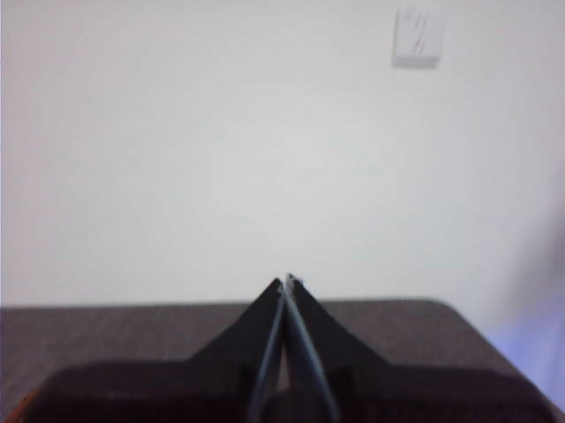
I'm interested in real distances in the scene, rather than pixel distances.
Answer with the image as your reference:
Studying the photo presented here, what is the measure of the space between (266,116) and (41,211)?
1.464 ft

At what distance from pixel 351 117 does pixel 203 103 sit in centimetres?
27.1

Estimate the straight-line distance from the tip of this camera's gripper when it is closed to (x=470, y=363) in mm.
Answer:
592

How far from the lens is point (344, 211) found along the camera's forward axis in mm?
784

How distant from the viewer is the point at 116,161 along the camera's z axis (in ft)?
2.38

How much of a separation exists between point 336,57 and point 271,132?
176mm

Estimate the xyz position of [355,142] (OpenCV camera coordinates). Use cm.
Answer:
(12.4, -12.9, 75.1)

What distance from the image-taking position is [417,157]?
0.77 meters

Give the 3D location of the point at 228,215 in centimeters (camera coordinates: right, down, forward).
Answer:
(-11.9, 1.0, 76.7)

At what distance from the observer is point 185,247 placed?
30.52 inches

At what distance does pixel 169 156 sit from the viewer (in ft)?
2.40

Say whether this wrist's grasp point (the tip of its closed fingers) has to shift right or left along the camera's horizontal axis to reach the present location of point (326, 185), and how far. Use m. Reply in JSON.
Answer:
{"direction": "right", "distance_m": 0.071}

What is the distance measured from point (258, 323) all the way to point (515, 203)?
2.768 ft

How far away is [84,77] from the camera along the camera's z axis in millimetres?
687

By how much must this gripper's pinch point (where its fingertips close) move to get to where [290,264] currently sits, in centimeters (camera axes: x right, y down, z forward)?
(0.3, 8.5, 67.3)

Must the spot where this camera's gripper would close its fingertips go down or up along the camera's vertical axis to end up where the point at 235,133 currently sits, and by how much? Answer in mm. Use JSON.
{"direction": "up", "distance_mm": 167}

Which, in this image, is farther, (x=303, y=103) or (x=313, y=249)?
(x=313, y=249)

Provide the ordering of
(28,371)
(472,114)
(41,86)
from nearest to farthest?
(28,371), (41,86), (472,114)

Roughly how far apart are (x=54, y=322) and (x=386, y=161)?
0.68 meters

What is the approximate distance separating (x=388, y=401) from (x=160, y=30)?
74.3 cm

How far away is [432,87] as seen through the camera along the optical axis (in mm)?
736

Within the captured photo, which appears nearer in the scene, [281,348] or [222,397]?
[222,397]

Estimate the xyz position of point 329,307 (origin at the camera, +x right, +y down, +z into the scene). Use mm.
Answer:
(81, 197, 806)

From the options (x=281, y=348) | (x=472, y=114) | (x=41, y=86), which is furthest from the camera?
(x=472, y=114)

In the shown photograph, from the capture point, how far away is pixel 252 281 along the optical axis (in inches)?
31.79

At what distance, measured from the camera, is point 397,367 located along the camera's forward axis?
0.06 meters

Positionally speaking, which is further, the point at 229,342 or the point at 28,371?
the point at 28,371
